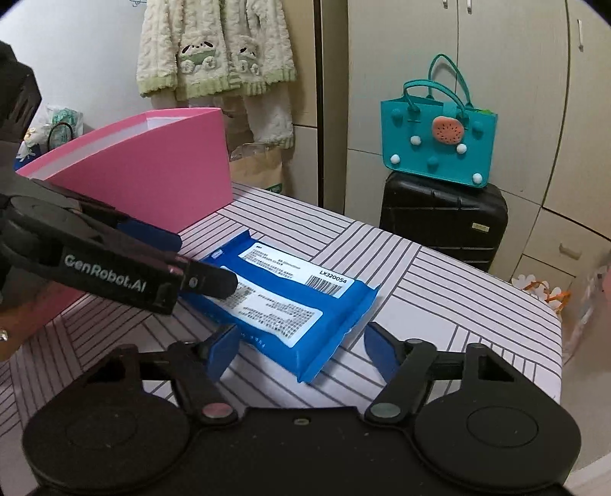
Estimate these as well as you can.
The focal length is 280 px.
> Can you tell if the spot at <294, 392> is more than 0.2 m away from the camera? Return a boolean.
false
> Hey, which is nearer the camera, the spot at <453, 218> or the spot at <353, 119>?
the spot at <453, 218>
> what is distance of the spot at <160, 57> to the camera
I need it in m.
~0.599 m
> What's the range from the camera to the spot at <340, 437>, in m?
~0.049 m
> Tell which is farther away: the spot at <171, 337> or the spot at <503, 145>.
the spot at <503, 145>
